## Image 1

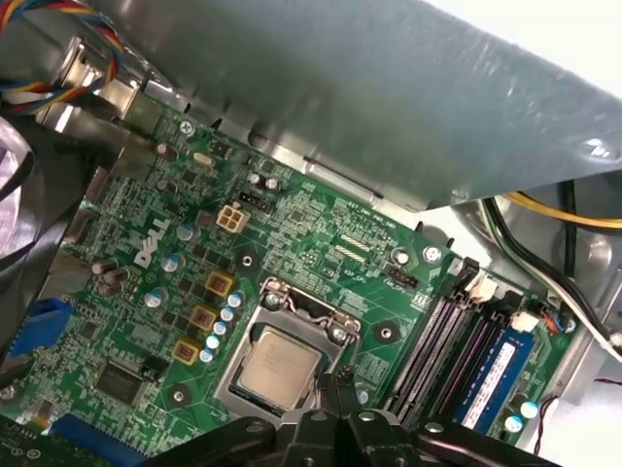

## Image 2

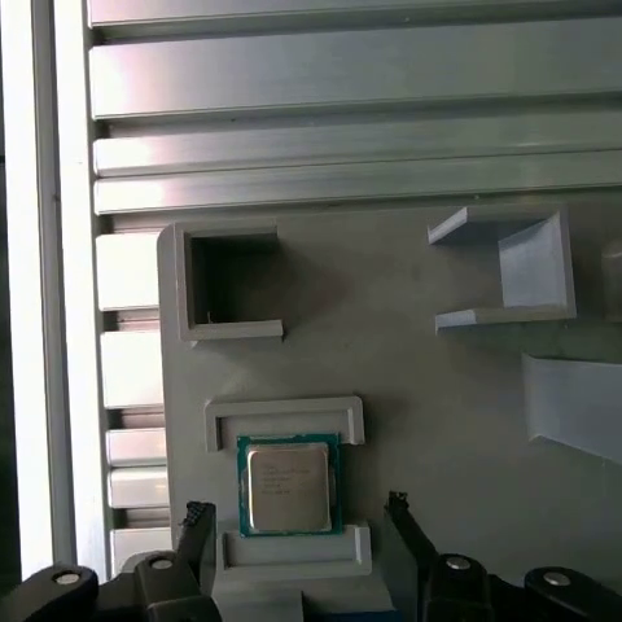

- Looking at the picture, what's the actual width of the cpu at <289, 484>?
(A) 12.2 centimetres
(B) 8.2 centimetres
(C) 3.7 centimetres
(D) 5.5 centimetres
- C
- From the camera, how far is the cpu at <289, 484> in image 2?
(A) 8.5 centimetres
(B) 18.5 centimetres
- B
